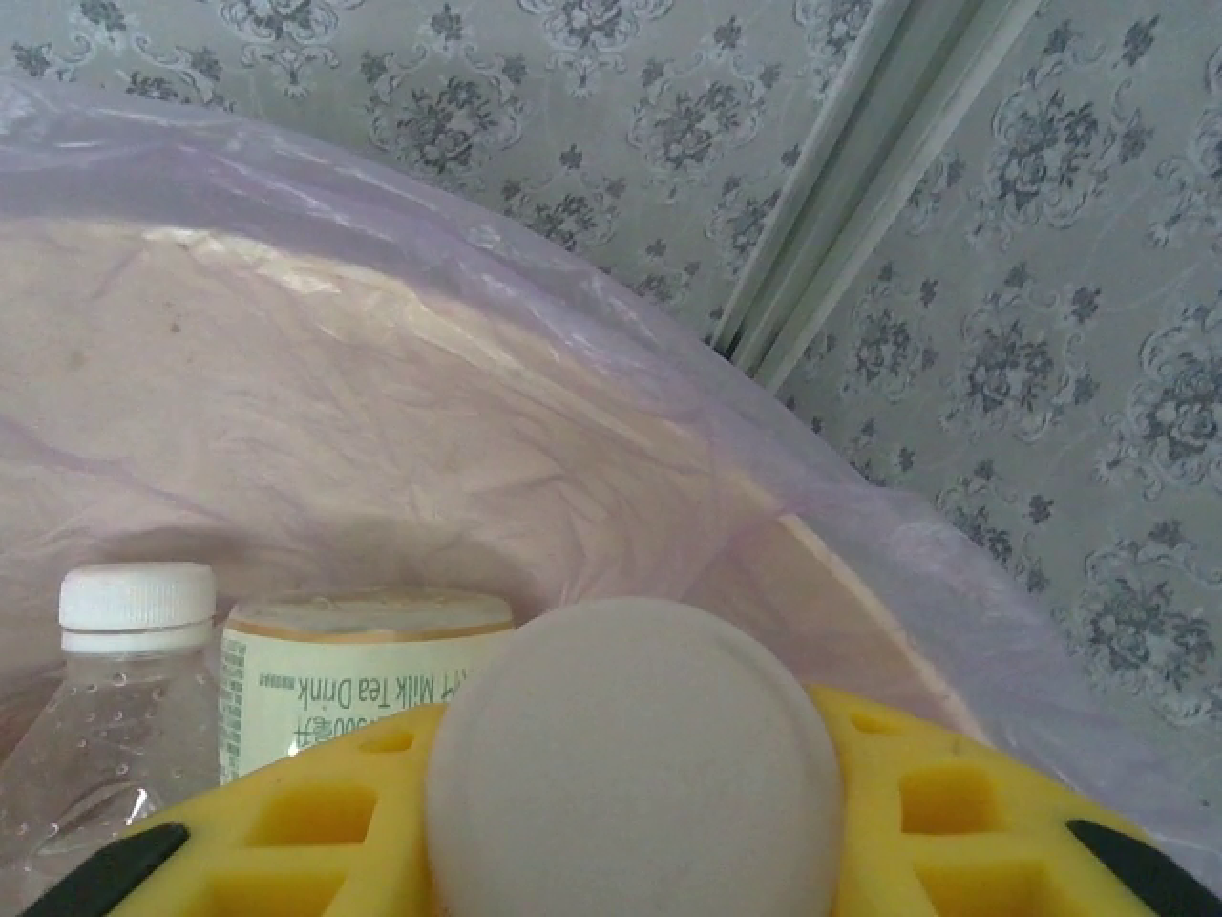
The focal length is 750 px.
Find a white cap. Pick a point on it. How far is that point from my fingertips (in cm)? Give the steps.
Where the fingertips would meet: at (622, 741), depth ≈ 9.3 cm
White cap: at (634, 765), depth ≈ 6.5 cm
Ahead = object depth − fingertip depth = 6.5 − 9.3 = -2.8 cm
Right of the fingertips ≈ 0.1 cm
Down from the fingertips ≈ -0.9 cm
Distance = √(ahead² + right² + down²) = √((-2.8)² + 0.1² + (-0.9)²) = 2.9 cm
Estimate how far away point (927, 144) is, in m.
0.339
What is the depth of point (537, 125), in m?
0.331
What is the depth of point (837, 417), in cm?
44.3
